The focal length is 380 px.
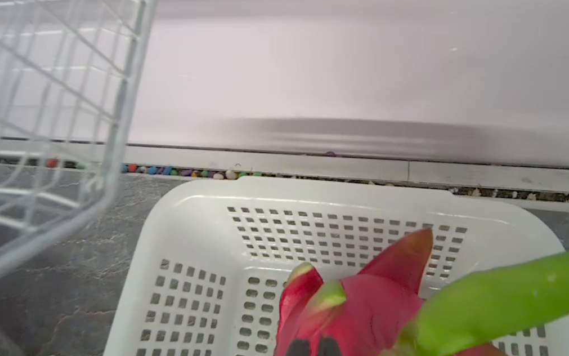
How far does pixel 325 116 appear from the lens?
0.31m

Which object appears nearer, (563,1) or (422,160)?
(563,1)

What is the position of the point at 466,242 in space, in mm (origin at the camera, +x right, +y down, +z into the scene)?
(115, 37, 234)

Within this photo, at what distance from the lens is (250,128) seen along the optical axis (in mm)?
349

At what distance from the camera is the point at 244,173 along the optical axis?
0.39 meters

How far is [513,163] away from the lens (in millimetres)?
335

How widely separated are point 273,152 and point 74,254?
0.21 m

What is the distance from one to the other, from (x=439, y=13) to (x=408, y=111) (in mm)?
94

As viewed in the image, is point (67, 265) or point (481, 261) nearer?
point (481, 261)

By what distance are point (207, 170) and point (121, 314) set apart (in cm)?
17.2

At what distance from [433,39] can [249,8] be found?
11.1cm

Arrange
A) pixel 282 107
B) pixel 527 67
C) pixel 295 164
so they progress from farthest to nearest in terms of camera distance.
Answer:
1. pixel 295 164
2. pixel 282 107
3. pixel 527 67

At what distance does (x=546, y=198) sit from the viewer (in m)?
0.33

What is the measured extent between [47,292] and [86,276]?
0.127 ft

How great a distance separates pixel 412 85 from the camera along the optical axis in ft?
0.83

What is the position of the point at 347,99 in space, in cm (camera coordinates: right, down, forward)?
(4.9, -5.6, 28.2)

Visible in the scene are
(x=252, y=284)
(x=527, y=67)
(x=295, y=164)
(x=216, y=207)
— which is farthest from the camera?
(x=295, y=164)

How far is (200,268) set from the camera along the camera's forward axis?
0.992 ft

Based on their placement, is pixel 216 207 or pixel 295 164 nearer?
pixel 216 207

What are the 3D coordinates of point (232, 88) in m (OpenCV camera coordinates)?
(-0.040, -0.067, 0.298)

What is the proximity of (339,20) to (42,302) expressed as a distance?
1.186ft

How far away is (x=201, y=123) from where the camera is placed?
35.7cm

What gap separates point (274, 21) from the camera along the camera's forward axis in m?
0.23
